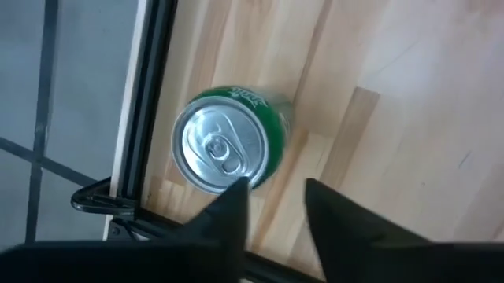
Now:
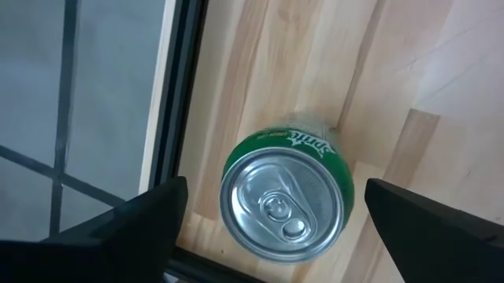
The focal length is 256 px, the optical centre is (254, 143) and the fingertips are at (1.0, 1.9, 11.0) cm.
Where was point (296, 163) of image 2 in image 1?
[235, 112]
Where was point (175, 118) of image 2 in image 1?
[149, 86]
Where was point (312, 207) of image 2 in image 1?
[245, 148]
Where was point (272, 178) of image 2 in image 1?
[214, 122]
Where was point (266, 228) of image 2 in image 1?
[209, 164]
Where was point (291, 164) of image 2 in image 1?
[230, 112]
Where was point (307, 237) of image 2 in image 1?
[240, 172]
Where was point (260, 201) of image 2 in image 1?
[203, 141]
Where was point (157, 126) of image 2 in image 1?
[133, 87]
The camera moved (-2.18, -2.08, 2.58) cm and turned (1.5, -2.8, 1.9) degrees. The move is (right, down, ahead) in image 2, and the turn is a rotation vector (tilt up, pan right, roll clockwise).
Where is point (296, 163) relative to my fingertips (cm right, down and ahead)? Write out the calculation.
Same point in image 1: (235, 112)
Lens distortion: small
Corrected for the turn = (235, 112) rotated by (-1.5, 2.8, -1.9) degrees = (247, 119)
Parallax in x = 247 - 296 = -49 px
Pixels from centre = 247 - 254 = -7 px
Depth = (focal length * move right - pixels from centre * move ahead) / parallax = (256 * (-2.18) - (-7) * 2.58) / (-49) = (-558.08 - (-18.06)) / (-49) = -540.02 / (-49) = 11.0 cm
Right of the camera = (x - centre x) * depth / focal length = (296 - 254) * 11.0 / 256 = 1.8 cm
Down from the camera = (y - centre y) * depth / focal length = (163 - 143) * 11.0 / 256 = 0.9 cm
From the fingertips = (right, down, depth) - fingertips = (1.8, 0.9, 11.0) - (1.0, 1.9, 11.0) = (0.8, -1.0, 0.0) cm
Would the fingertips close on that exact spot? yes
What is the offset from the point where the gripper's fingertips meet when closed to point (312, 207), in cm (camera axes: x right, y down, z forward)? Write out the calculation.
Same point in image 1: (245, 148)
Lens distortion: small
Corrected for the turn = (245, 148) rotated by (-1.5, 2.8, -1.9) degrees = (258, 155)
Parallax in x = 258 - 312 = -54 px
Pixels from centre = 258 - 254 = 4 px
Depth = (focal length * move right - pixels from centre * move ahead) / parallax = (256 * (-2.18) - 4 * 2.58) / (-54) = (-558.08 - 10.32) / (-54) = -568.4 / (-54) = 10.5 cm
Right of the camera = (x - centre x) * depth / focal length = (312 - 254) * 10.5 / 256 = 2.4 cm
Down from the camera = (y - centre y) * depth / focal length = (207 - 143) * 10.5 / 256 = 2.6 cm
From the fingertips = (right, down, depth) - fingertips = (2.4, 2.6, 10.5) - (1.0, 1.9, 11.0) = (1.4, 0.7, -0.5) cm
Would the fingertips close on that exact spot? yes
